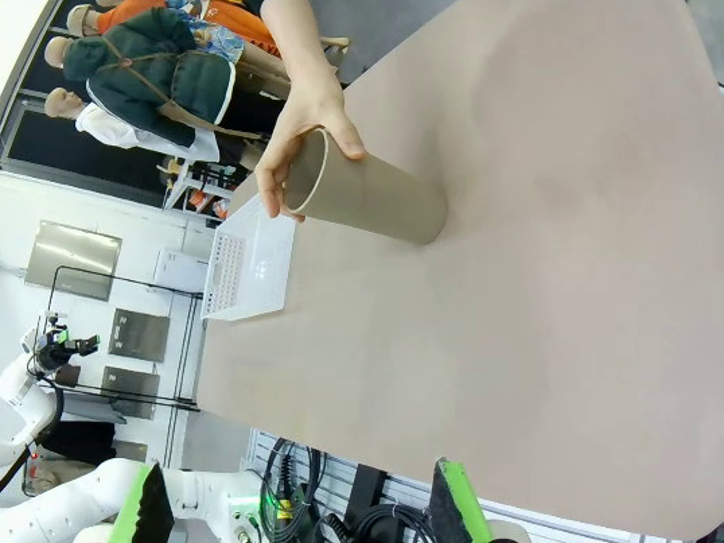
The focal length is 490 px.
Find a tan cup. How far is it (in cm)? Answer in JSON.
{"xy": [369, 196], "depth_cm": 44.7}
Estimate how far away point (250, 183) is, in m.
1.161
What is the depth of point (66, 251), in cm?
401.8
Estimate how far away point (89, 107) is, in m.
2.252
